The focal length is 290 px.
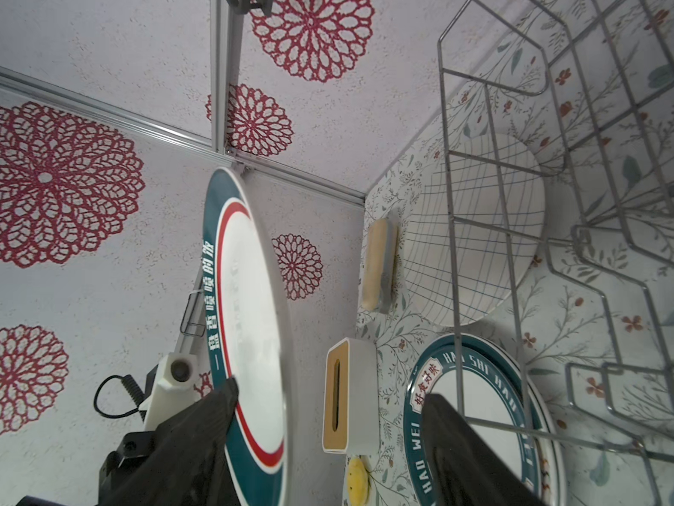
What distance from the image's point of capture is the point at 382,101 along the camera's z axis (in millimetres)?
593

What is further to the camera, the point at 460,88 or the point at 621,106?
the point at 460,88

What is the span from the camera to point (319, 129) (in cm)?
67.5

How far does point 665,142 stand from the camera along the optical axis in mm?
231

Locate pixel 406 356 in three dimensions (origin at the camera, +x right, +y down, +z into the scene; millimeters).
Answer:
(112, 157, 476)

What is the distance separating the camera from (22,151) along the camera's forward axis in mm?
598

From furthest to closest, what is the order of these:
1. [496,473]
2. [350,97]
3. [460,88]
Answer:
[350,97] > [460,88] > [496,473]

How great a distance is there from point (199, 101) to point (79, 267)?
1.382 feet

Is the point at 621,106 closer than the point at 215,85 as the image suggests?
Yes

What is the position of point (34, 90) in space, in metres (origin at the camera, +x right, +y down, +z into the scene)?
(-0.698, -0.350, 0.625)

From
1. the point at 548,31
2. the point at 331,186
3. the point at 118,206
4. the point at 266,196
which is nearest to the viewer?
the point at 548,31

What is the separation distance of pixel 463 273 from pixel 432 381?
0.453 ft

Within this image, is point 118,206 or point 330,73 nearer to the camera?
point 330,73

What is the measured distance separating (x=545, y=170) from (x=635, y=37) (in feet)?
0.392

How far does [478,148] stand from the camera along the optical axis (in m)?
0.411

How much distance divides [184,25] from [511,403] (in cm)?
70.2

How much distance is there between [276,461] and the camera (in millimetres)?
136

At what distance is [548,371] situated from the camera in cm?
27.3

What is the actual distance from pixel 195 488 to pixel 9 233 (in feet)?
2.589

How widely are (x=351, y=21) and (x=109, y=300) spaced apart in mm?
681

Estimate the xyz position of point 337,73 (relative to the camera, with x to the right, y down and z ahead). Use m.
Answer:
(0.000, -0.325, 0.550)

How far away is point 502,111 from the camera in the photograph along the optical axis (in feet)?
1.310

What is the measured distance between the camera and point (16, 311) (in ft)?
1.709
